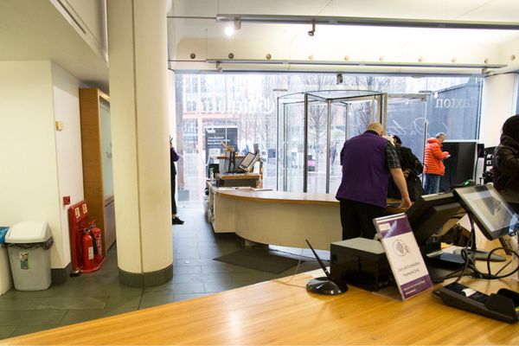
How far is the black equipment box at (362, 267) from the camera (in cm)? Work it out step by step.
Endpoints: (329, 270), (391, 270)
Actual size ≈ 27.6 cm
Size in pixels = 391 - 329 = 62 px
Focal length ≈ 340 px
Depth = focal length * actual size / size in pixels = 340 * 27.6 / 62 = 151.4 cm
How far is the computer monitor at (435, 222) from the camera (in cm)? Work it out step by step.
Endpoints: (411, 227), (460, 204)
Actual size ≈ 25.1 cm
Size in pixels = sqrt((460 - 411)^2 + (227 - 204)^2) = 54 px
Depth = focal length * actual size / size in pixels = 340 * 25.1 / 54 = 158.0 cm
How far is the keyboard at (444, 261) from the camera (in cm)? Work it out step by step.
Endpoints: (425, 257), (464, 262)
Actual size ≈ 20.6 cm
Size in pixels = sqrt((464 - 425)^2 + (262 - 257)^2) = 39 px
Depth = focal length * actual size / size in pixels = 340 * 20.6 / 39 = 179.6 cm
